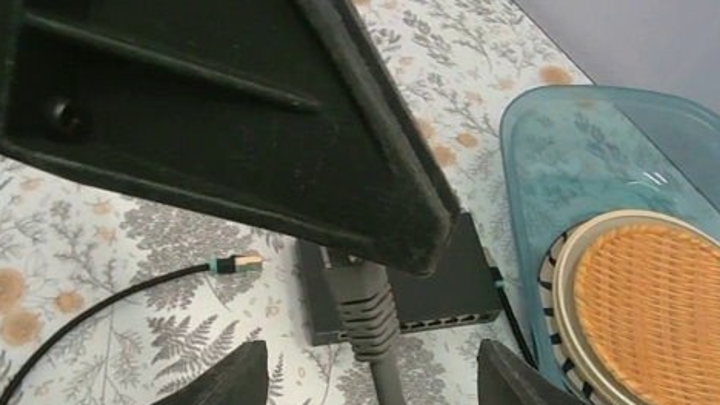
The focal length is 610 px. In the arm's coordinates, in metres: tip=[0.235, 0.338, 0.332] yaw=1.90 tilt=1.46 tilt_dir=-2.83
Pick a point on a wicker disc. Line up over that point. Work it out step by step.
Wicker disc: at (686, 328)
Where the gripper would land: (371, 355)
Offset right in the image ≈ 0.292 m
Offset up in the image ≈ 0.172 m
Image right, in the arm's axes = (cos(yaw), sin(yaw)) = (cos(1.90), sin(1.90)) = (-0.323, 0.946)
Image up, in the arm's axes = (-sin(yaw), cos(yaw)) = (-0.946, -0.323)
Move = offset right * image right + offset up * image up = 0.292 * (-0.323, 0.946) + 0.172 * (-0.946, -0.323) = (-0.257, 0.221) m
Goal = tip + move = (0.235, 0.338) + (-0.257, 0.221) = (-0.022, 0.559) m
Distance to move = sqrt((-0.257)^2 + 0.221^2) = 0.339 m
Lined up before moving (within 0.02 m)? 0.339 >= 0.02, so no
